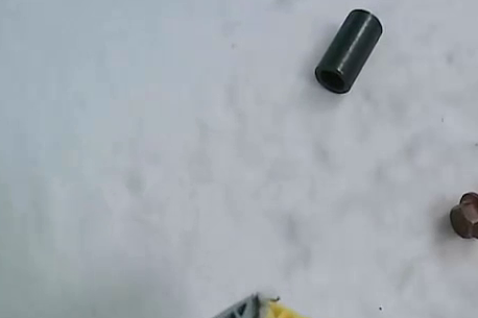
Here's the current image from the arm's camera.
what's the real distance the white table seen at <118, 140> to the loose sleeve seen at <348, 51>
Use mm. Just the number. 100
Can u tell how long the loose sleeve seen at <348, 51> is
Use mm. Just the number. 35
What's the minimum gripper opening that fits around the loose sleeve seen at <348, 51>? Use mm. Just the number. 16
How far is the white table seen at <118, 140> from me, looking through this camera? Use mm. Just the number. 194
